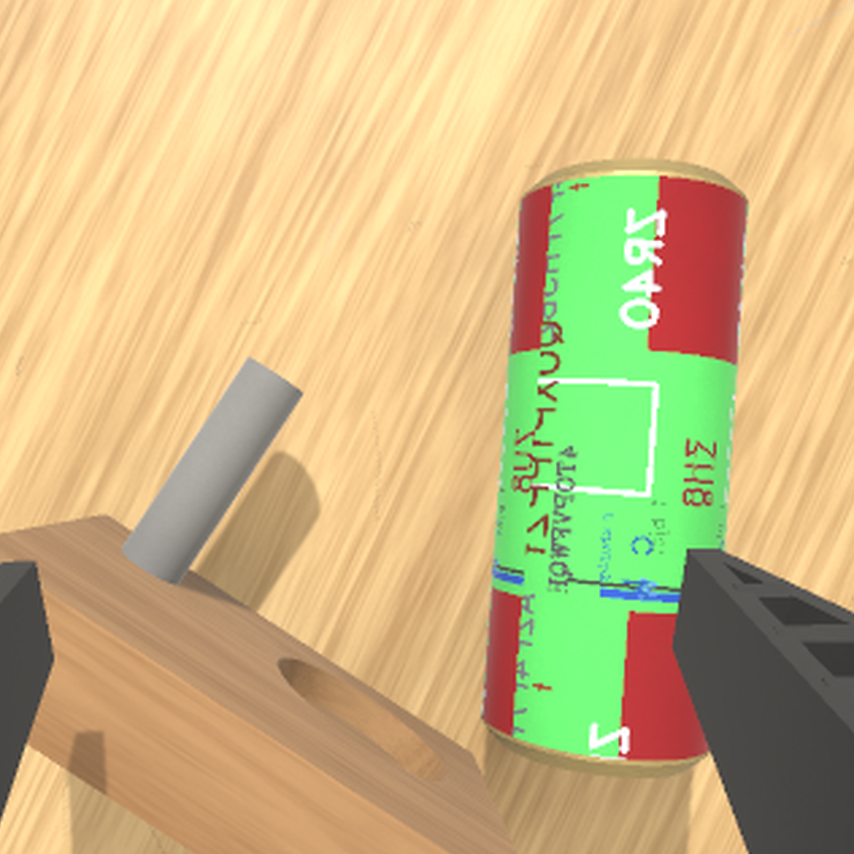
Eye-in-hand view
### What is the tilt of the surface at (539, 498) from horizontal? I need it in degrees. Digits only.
51

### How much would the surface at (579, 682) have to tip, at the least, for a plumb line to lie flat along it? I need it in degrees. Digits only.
67

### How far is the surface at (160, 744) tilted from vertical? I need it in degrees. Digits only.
90

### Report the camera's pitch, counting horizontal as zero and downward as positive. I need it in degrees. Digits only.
85

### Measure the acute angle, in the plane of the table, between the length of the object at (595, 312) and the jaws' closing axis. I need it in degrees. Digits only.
85

